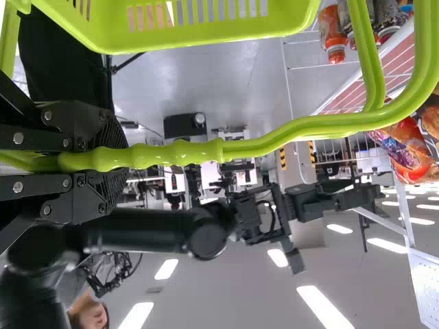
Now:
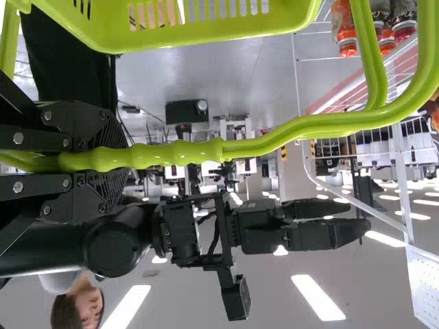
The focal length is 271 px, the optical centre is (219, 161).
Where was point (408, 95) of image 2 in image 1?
moved
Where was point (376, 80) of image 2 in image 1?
moved
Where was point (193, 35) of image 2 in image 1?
moved
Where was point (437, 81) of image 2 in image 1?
moved
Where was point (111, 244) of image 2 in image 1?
moved
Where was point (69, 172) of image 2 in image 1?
on the gripper
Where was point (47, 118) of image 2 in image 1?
on the gripper
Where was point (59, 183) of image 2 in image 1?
on the gripper
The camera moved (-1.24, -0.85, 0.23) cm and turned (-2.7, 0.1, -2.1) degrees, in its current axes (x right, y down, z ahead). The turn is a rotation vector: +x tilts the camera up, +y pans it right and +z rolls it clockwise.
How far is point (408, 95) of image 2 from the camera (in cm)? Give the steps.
In image 1: it moved, so can't triangulate
Estimated depth ≈ 14.8 cm
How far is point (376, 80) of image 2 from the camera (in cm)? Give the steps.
In image 1: it moved, so can't triangulate
Estimated depth ≈ 18.3 cm
